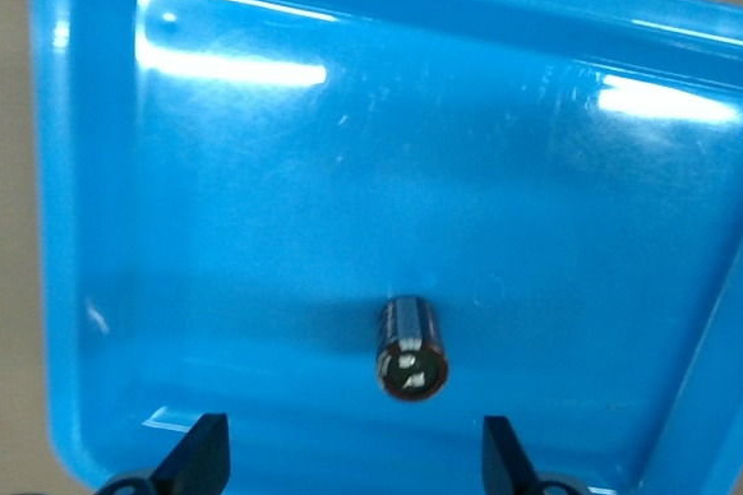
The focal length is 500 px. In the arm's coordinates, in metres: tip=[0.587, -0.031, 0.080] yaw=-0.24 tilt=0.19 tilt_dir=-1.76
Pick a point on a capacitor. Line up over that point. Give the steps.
Capacitor: pixel (411, 348)
Going straight down, the gripper lands at: (363, 337)
Offset right in the image ≈ 0.022 m
Offset up in the image ≈ 0.017 m, after correcting for the viewing angle (in raw pixels, the point is below the landing spot)
Image right, in the arm's axes = (cos(yaw), sin(yaw)) = (cos(-0.24), sin(-0.24)) = (0.971, -0.238)
Image up, in the arm's axes = (-sin(yaw), cos(yaw)) = (0.238, 0.971)
Move = offset right · image right + offset up · image up = 0.022 · (0.971, -0.238) + 0.017 · (0.238, 0.971) = (0.025, 0.011) m
Target = tip + move = (0.587, -0.031) + (0.025, 0.011) = (0.612, -0.020) m
Distance to move = √(0.025² + 0.011²) = 0.027 m
Lined up already (within 0.02 m)? 0.027 ≥ 0.02, so no
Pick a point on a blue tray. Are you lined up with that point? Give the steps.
Blue tray: pixel (229, 206)
Going straight down, the gripper lands at: (363, 337)
Offset right in the image ≈ -0.060 m
Offset up in the image ≈ 0.069 m
Image right, in the arm's axes = (cos(yaw), sin(yaw)) = (cos(-0.24), sin(-0.24)) = (0.971, -0.238)
Image up, in the arm's axes = (-sin(yaw), cos(yaw)) = (0.238, 0.971)
Move = offset right · image right + offset up · image up = -0.060 · (0.971, -0.238) + 0.069 · (0.238, 0.971) = (-0.042, 0.081) m
Target = tip + move = (0.587, -0.031) + (-0.042, 0.081) = (0.545, 0.050) m
Distance to move = √((-0.042)² + 0.081²) = 0.091 m
Lined up (within 0.02 m)? 0.091 ≥ 0.02, so no
